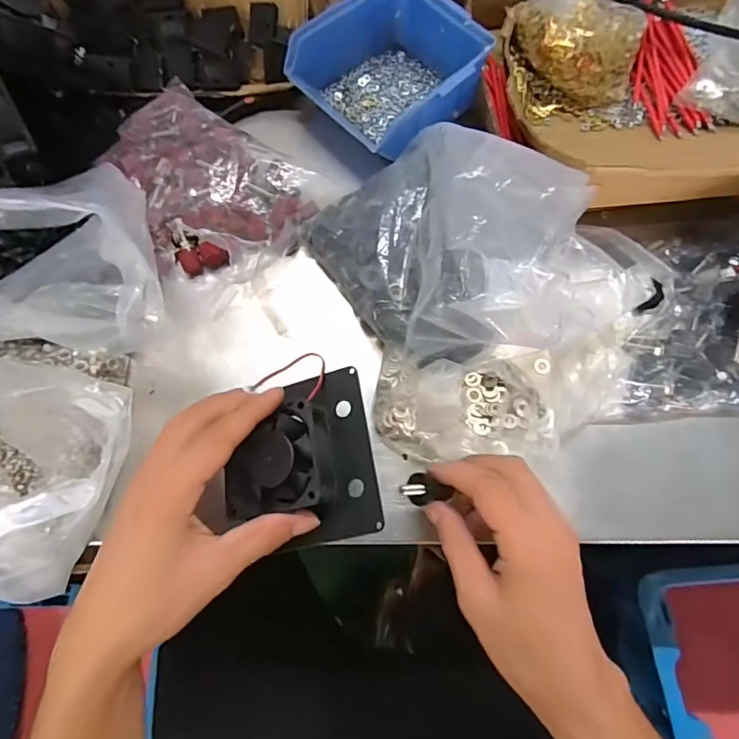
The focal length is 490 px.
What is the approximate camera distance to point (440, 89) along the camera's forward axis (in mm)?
365

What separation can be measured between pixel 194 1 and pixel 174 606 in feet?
1.556

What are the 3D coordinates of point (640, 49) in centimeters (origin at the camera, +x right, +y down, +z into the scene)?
(23.9, -28.3, 42.4)

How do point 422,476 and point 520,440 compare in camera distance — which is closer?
point 422,476

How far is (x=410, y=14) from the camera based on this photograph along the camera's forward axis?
1.390ft

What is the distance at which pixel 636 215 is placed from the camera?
1.299 feet

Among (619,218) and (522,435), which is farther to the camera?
(619,218)

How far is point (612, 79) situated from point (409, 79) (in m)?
0.174

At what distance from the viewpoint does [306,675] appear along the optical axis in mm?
618

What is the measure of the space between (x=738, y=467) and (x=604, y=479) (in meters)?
0.090

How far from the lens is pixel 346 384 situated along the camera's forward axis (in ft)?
1.002

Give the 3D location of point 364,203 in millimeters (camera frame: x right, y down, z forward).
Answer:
(-4, -127, 367)

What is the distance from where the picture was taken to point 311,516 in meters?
0.281

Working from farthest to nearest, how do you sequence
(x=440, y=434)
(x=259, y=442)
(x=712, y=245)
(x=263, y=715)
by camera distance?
(x=263, y=715) → (x=712, y=245) → (x=440, y=434) → (x=259, y=442)

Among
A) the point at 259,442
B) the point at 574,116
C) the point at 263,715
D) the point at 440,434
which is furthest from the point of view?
the point at 263,715

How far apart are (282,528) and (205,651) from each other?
0.400 meters

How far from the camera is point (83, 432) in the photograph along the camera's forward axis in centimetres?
32.7

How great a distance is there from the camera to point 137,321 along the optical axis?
0.986 feet

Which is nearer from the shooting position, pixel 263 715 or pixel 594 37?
pixel 594 37

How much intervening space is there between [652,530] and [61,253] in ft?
1.485

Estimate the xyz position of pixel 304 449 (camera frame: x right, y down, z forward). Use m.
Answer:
(-0.037, 0.045, 0.279)

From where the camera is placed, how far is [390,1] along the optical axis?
418 mm

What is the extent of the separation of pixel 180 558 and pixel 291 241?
250 mm
